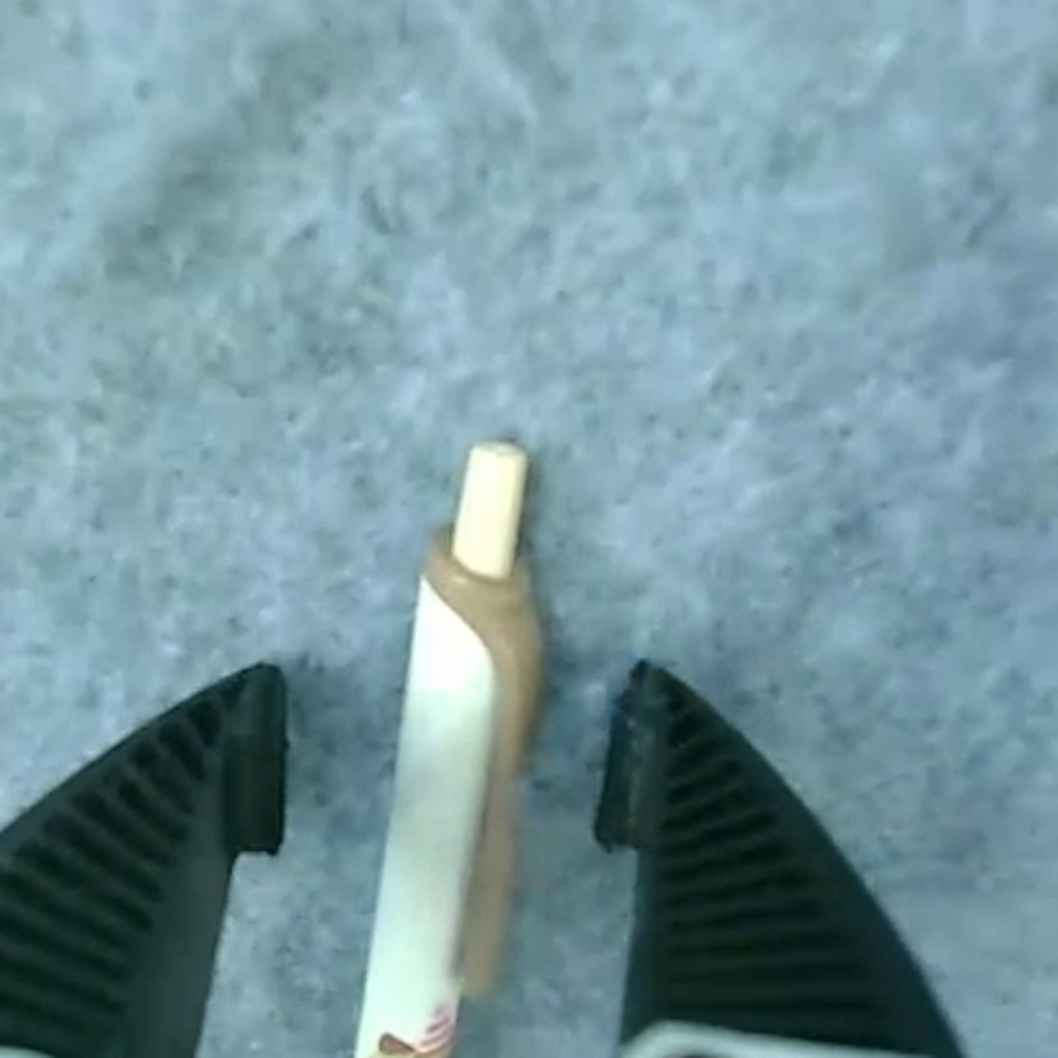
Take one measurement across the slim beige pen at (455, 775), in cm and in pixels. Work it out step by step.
Actual size ≈ 1.3 cm
Opposite edges: (396, 767), (518, 784)
Apparent size = √((518 − 396)² + (784 − 767)²) = 123 px
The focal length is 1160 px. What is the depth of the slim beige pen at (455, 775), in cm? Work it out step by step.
Depth = focal length × actual size ÷ apparent size = 1160 × 1.3 ÷ 123 = 12.3 cm
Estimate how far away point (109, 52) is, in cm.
9.3
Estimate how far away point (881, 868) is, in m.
0.132
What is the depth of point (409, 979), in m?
0.126
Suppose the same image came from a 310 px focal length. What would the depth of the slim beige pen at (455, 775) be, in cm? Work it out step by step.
Depth = focal length × actual size ÷ apparent size = 310 × 1.3 ÷ 123 = 3.3 cm
